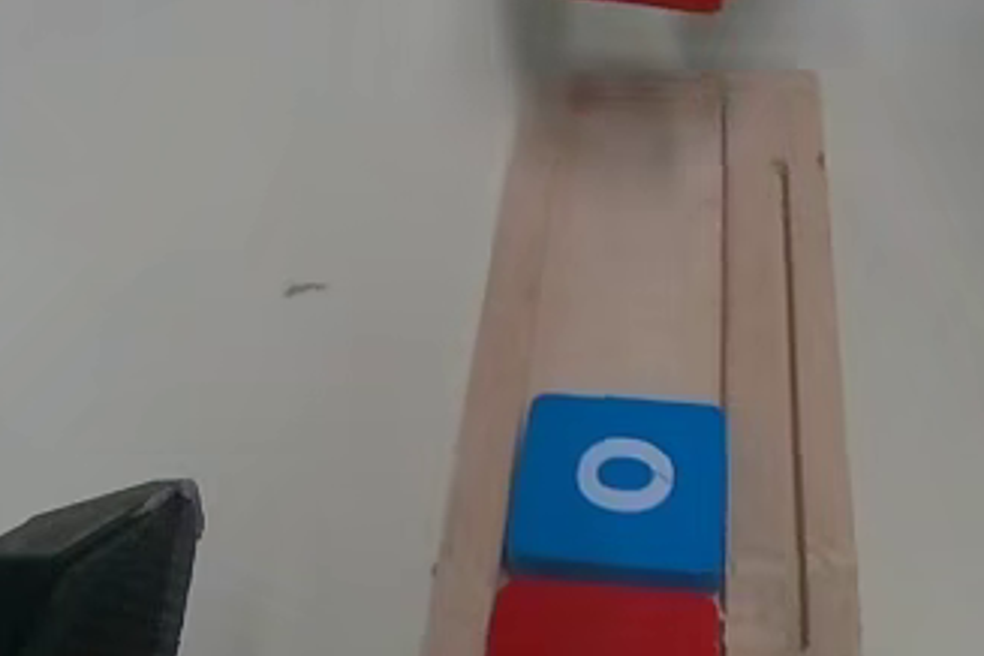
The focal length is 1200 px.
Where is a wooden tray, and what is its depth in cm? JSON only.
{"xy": [660, 269], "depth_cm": 20.9}
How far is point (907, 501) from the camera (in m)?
0.180
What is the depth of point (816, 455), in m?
0.179
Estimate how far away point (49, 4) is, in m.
0.288
